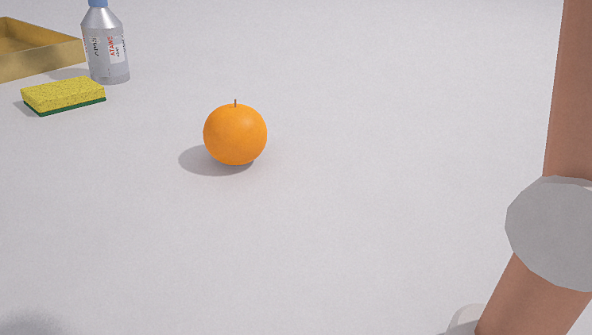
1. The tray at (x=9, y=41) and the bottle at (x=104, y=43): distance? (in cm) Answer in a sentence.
The direct distance between the tray at (x=9, y=41) and the bottle at (x=104, y=43) works out to 35.6 centimetres.
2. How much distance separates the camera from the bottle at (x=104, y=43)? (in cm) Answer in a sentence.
Seen from the camera, the bottle at (x=104, y=43) lies at a depth of 65.0 centimetres.
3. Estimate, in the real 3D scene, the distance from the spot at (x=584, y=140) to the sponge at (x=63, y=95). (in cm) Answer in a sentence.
The segment joining the spot at (x=584, y=140) and the sponge at (x=63, y=95) has a length of 62.9 centimetres.
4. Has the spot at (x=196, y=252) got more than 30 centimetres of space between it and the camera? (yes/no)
yes
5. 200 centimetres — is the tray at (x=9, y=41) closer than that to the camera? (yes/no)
yes
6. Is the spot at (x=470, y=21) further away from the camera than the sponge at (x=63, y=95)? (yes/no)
yes
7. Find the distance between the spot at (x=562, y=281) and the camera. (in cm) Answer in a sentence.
The spot at (x=562, y=281) appears at a camera distance of 20.5 centimetres.
